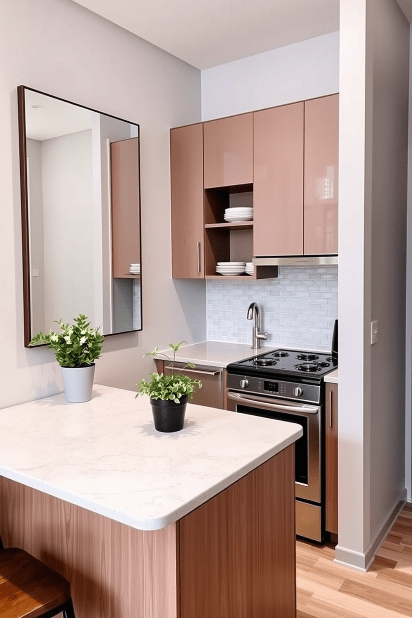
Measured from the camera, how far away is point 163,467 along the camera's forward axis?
5.08 feet

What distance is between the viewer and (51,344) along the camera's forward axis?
2.35 metres

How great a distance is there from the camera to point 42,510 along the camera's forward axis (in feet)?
5.96

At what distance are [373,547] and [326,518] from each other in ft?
0.86

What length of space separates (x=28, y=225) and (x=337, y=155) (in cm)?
164

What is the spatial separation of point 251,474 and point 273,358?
1538mm

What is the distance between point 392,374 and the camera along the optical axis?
2.92 meters

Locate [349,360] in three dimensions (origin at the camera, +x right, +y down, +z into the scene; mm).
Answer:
(678, 244, 2416)

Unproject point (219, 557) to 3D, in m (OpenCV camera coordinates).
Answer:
(0.04, 0.73, 1.51)

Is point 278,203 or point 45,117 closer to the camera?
point 45,117

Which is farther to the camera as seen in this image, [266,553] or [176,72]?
[176,72]

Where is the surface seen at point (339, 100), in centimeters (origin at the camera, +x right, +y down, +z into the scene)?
(63, -99, 242)

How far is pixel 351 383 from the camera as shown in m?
2.42

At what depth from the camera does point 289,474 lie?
6.12ft

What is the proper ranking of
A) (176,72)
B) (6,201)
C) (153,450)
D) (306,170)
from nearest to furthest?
(153,450) < (6,201) < (306,170) < (176,72)

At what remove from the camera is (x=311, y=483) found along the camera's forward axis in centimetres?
268

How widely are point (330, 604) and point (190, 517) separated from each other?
127cm

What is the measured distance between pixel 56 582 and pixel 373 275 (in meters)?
1.87

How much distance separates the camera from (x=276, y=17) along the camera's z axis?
2.84 m

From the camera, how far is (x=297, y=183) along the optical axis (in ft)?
9.46

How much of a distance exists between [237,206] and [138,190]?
75 centimetres

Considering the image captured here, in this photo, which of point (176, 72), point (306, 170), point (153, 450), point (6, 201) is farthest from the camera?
point (176, 72)

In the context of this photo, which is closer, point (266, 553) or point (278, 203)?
point (266, 553)
